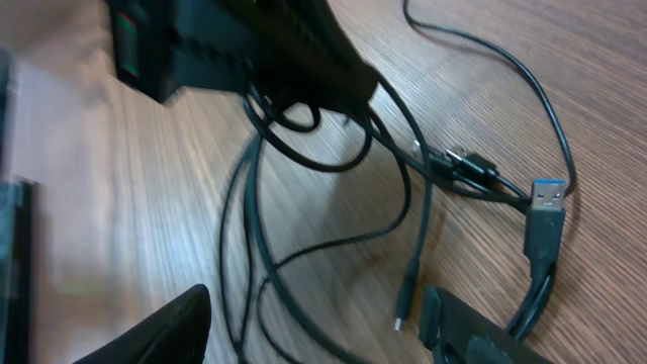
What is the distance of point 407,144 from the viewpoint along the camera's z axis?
24.0 cm

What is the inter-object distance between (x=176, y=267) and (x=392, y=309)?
0.178 meters

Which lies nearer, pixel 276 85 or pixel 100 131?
pixel 276 85

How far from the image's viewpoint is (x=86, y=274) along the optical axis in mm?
304

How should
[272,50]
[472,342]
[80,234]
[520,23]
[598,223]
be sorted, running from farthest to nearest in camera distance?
[80,234] > [520,23] > [598,223] > [272,50] > [472,342]

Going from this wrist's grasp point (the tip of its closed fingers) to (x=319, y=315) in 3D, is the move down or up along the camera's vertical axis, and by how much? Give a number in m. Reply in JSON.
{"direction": "down", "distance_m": 0.051}

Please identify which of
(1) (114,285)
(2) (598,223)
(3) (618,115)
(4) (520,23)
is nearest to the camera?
(2) (598,223)

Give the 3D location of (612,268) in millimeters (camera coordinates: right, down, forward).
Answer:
(149, 45, 166)

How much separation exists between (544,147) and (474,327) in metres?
0.181

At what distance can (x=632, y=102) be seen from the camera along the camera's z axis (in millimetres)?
196

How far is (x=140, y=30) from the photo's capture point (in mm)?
119

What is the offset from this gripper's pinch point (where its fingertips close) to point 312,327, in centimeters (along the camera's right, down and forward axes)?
(-0.4, 5.8, 11.3)

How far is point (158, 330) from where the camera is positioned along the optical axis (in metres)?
0.065

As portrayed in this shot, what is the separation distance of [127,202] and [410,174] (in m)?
0.275

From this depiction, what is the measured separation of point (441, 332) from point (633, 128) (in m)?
0.197

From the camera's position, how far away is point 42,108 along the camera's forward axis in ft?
1.620

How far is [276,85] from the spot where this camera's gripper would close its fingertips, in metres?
0.086

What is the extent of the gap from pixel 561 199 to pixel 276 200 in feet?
0.602

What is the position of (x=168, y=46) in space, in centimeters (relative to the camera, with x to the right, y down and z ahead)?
(-5.7, -5.0, 12.1)

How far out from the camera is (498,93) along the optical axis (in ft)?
0.757

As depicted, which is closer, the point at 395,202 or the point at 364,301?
the point at 364,301

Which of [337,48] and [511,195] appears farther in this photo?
[511,195]

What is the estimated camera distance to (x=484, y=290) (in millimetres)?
182

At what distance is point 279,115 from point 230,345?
6.45 inches

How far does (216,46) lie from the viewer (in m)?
0.118

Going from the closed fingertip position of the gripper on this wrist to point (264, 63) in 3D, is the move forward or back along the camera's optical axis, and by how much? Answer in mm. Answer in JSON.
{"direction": "forward", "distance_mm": 29}

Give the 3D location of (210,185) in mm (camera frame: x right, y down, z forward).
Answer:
(-98, 4, 294)
